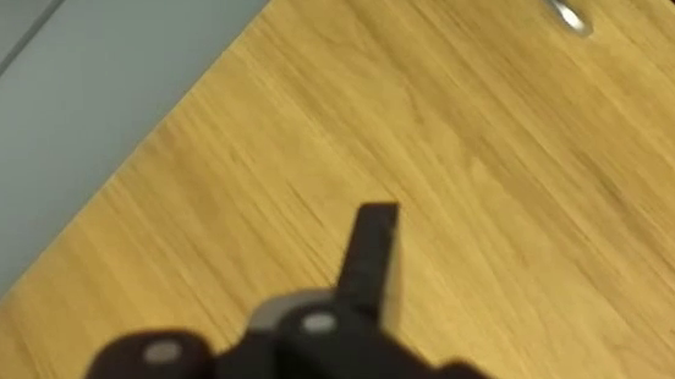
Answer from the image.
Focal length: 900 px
Prompt: Work out how far the stove-side door @ (433,121) is from the camera's viewpoint. Reply in plain English.
Response: I'd estimate 0.452 m.

Prompt: what is distance of the point at (54,87) to the camera
Reply in plain English.
Response: It's 1.083 m away.

Prompt: What depth would a depth sensor at the camera report for the point at (571,371)? Reply in plain English.
Response: 0.422 m or so.

Prompt: What's the depth to the point at (17,297)? Reply in plain English.
Response: Roughly 0.575 m from the viewpoint.

Prompt: Calculate the distance from the stove-side door @ (433,121) to the point at (237,324). Reply in plain English.
Response: I get 0.157 m.

Prompt: Roughly how far is the point at (440,133) from the point at (17,297) in the actual scene? Reply in plain English.
Response: Close to 0.286 m.

Prompt: how far away is the point at (237,324) from the camera in this shot
Reply in plain English.
Response: Around 0.506 m.

